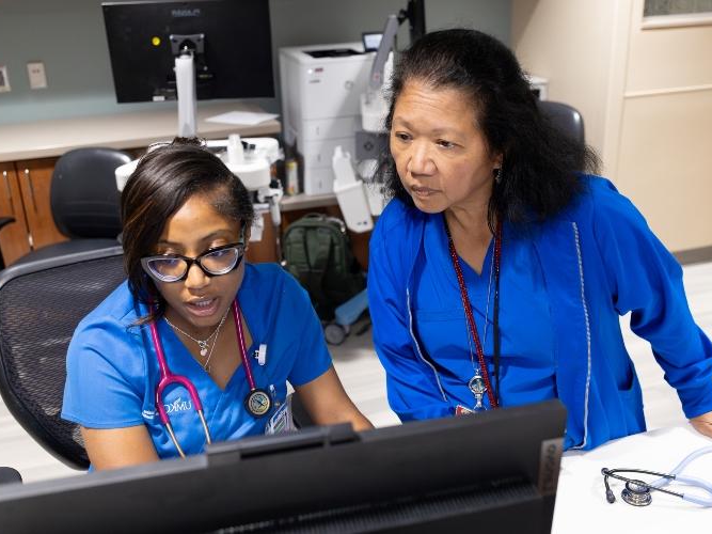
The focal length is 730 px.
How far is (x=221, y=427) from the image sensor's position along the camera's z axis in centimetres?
125

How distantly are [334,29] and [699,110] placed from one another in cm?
173

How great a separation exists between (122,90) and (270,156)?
2.02 ft

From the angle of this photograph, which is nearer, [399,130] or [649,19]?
[399,130]

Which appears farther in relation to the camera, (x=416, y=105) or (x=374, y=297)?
(x=374, y=297)

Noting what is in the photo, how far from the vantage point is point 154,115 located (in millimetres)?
3394

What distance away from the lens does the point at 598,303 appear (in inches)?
50.8

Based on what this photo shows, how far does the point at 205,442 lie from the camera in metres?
1.23

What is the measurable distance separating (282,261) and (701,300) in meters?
1.89

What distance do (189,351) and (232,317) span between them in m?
0.11

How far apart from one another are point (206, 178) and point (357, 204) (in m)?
1.84

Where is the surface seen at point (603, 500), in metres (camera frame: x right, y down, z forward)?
(0.37, 0.35, 1.10)

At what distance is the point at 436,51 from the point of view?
122 cm

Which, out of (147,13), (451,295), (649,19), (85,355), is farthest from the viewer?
(649,19)

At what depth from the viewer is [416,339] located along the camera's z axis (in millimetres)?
1402

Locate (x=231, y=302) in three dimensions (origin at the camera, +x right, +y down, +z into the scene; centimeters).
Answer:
(-22, 6, 126)

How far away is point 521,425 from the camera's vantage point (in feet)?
2.03

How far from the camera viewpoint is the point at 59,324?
1.46 m

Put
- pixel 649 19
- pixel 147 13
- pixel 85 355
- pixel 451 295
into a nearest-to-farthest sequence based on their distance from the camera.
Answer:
pixel 85 355
pixel 451 295
pixel 147 13
pixel 649 19

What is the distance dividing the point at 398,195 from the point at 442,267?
0.56 feet

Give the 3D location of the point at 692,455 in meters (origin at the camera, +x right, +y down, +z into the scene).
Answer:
(0.53, 0.30, 1.16)

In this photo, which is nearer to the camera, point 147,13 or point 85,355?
point 85,355

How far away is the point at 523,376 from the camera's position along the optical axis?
135 centimetres
